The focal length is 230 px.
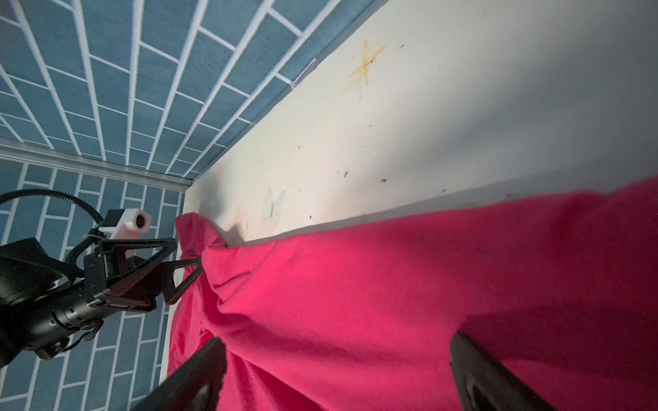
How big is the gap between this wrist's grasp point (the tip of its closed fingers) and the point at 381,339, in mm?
34

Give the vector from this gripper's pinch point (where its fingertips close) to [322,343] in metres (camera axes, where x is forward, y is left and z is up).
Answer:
(0.049, 0.006, -0.025)

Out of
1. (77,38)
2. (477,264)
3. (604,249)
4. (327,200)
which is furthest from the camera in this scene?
(77,38)

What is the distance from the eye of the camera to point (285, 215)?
22.0 cm

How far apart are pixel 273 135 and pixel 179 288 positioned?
0.24 meters

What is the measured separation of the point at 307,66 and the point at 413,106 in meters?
0.18

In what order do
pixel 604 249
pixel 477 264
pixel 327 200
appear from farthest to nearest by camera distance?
pixel 327 200, pixel 477 264, pixel 604 249

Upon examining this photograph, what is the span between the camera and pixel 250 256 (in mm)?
240

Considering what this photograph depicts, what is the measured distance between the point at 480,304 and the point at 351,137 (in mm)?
123

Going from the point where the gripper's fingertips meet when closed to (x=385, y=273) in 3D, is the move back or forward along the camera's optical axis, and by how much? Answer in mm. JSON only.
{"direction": "forward", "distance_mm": 25}

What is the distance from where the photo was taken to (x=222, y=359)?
91mm

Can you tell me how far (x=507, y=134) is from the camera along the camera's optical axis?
3.77 inches

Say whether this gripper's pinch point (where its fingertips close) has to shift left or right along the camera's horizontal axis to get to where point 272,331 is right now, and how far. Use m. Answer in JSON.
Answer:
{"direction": "left", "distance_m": 0.048}

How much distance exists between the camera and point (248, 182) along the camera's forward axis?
0.30 m

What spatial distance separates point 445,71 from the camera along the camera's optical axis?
12.0 centimetres

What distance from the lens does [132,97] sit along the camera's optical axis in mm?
329

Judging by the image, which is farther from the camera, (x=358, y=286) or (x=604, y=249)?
(x=358, y=286)

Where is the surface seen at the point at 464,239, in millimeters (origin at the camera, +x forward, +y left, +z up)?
(95, -54, -10)

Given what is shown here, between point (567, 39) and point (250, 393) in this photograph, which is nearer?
point (567, 39)

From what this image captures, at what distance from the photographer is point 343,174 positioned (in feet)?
0.55

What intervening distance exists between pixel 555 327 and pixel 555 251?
2.3cm

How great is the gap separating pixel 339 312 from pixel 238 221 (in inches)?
8.76

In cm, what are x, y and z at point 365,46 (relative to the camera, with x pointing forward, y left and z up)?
(16.9, -2.3, 11.5)

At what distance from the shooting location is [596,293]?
68mm

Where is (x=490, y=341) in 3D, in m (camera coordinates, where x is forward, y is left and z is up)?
(0.084, -0.057, -0.044)

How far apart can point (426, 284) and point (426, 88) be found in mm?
97

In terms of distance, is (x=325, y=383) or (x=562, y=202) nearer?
(x=562, y=202)
